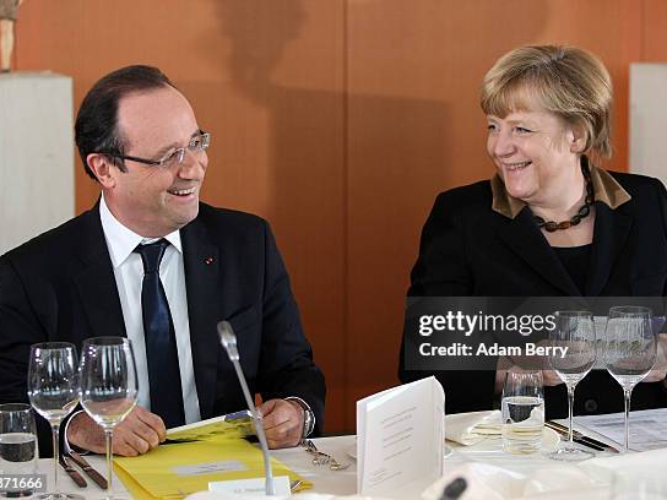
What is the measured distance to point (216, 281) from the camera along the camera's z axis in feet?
9.43

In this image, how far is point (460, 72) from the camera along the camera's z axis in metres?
4.40

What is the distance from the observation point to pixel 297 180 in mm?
4309

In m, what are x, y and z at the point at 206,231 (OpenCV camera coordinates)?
(-0.29, -0.04, 2.93)

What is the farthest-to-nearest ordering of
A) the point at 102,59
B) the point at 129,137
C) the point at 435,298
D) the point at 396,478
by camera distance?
the point at 102,59 > the point at 435,298 > the point at 129,137 > the point at 396,478

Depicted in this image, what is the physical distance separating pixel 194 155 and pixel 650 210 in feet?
4.18

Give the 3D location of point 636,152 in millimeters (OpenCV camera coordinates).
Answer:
(1044, -335, 4356)

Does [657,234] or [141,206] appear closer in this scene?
[141,206]

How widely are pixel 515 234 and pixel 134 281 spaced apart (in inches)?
39.7

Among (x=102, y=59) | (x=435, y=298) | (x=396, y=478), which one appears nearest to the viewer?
(x=396, y=478)

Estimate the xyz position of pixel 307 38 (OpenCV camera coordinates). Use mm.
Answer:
(-88, -705, 4227)

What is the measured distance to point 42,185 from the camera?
3.53 metres

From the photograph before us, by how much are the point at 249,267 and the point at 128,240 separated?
11.9 inches

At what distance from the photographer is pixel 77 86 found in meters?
4.01

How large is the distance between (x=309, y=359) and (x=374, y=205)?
4.95 feet

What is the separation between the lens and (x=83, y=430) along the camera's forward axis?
235cm

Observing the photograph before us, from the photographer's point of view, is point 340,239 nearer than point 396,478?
No

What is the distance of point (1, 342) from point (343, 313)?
6.31ft

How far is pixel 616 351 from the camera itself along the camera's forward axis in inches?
92.4

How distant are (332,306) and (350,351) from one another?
176 mm

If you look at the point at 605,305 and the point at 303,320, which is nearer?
the point at 605,305

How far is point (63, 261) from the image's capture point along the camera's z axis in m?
2.78

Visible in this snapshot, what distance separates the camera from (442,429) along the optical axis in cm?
213
